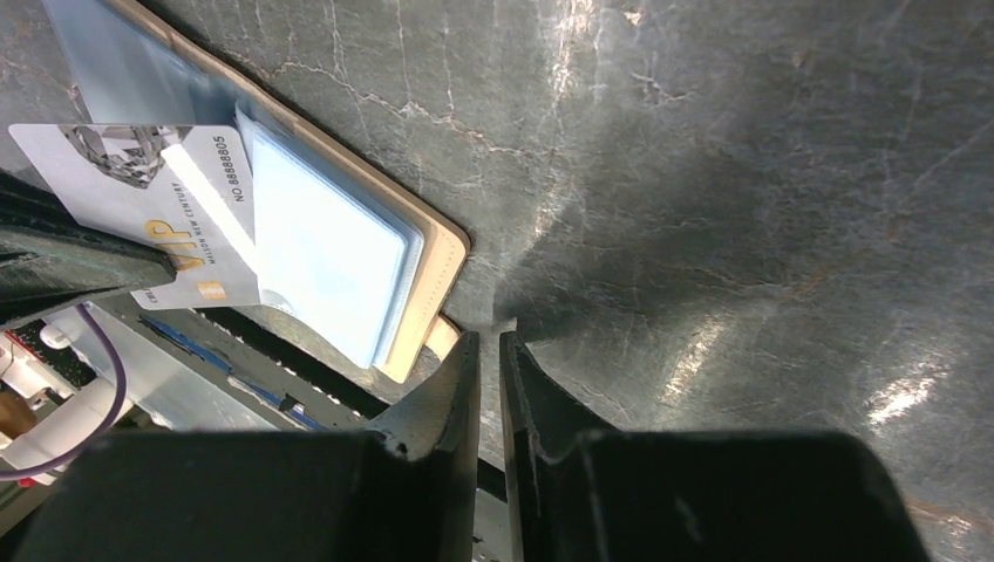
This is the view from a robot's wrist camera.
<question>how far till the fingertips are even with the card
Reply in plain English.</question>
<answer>Along the gripper's pointing direction, the card lies ahead of the fingertips by 3.4 centimeters.</answer>
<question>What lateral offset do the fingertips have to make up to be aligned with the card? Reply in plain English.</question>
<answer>The sideways correction needed to align the end effector with the card is 10.0 centimeters to the left.</answer>
